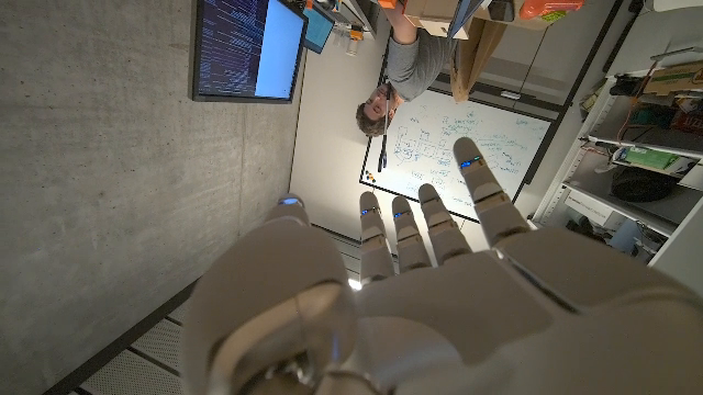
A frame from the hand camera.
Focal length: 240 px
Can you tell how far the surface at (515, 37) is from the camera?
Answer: It's roughly 65.7 in from the lens.
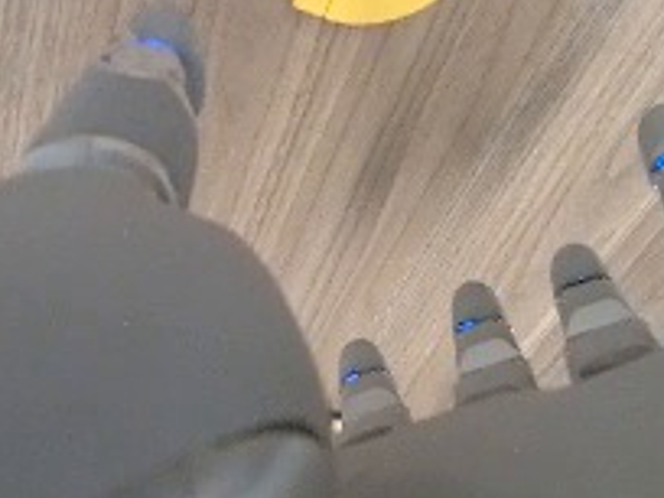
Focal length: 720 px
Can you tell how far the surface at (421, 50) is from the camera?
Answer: It's roughly 9.9 in from the lens.
